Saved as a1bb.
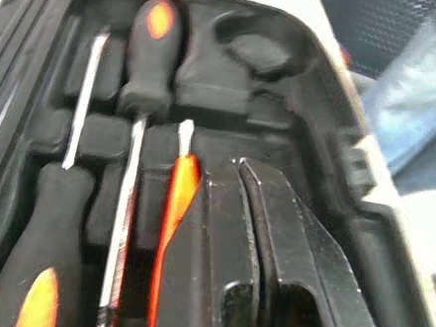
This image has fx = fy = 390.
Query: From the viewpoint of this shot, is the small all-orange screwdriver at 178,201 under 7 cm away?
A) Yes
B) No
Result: B) No
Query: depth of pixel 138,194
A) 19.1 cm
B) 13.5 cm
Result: B) 13.5 cm
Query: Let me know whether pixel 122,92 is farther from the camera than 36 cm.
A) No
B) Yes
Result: A) No
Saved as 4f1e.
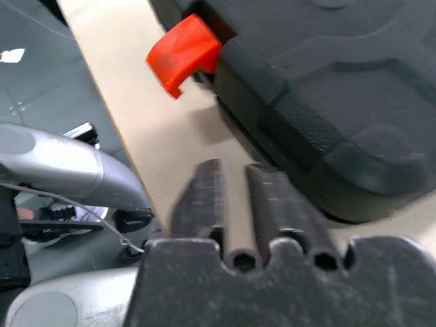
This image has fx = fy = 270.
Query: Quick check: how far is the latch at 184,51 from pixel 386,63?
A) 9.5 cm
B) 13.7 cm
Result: A) 9.5 cm
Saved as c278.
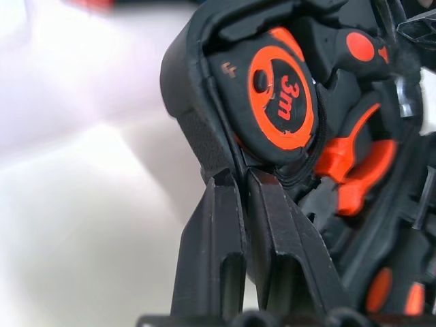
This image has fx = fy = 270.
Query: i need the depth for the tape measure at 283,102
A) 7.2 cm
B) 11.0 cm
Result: B) 11.0 cm
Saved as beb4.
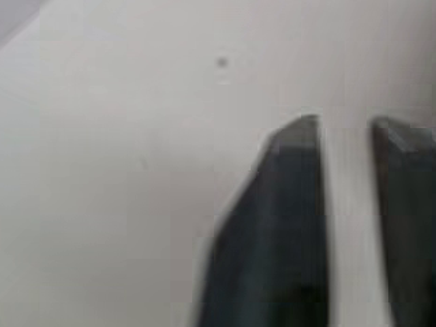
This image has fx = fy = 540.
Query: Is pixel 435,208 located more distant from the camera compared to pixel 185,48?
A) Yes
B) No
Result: B) No
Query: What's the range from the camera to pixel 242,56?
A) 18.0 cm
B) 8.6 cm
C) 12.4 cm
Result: A) 18.0 cm
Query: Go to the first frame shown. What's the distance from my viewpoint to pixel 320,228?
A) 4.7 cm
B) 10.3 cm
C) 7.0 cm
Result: C) 7.0 cm
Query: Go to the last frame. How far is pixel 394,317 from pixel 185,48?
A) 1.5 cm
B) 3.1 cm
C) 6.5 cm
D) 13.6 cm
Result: D) 13.6 cm
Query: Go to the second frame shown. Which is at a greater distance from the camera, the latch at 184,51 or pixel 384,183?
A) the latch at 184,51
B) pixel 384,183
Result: A) the latch at 184,51
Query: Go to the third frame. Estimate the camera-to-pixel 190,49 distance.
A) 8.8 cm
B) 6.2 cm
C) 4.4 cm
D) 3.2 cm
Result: A) 8.8 cm
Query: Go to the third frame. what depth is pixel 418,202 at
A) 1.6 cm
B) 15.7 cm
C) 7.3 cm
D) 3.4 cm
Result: B) 15.7 cm
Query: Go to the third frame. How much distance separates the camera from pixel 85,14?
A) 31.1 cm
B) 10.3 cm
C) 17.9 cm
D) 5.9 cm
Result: A) 31.1 cm
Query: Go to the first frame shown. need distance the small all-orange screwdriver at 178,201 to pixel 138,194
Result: 1.5 cm
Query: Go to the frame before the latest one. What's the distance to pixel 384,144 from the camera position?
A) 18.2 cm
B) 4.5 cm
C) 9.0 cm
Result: A) 18.2 cm
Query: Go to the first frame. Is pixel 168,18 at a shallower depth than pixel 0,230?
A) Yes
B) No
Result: B) No
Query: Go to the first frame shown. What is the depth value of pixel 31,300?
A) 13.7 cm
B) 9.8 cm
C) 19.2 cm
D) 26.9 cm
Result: B) 9.8 cm
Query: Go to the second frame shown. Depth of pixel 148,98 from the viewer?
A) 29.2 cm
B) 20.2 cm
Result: B) 20.2 cm
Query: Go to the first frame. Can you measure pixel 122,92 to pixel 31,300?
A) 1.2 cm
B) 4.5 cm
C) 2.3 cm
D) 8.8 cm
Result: D) 8.8 cm
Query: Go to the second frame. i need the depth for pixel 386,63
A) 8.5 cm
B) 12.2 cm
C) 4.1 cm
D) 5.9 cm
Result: B) 12.2 cm
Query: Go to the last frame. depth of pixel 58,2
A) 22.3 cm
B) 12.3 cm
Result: A) 22.3 cm
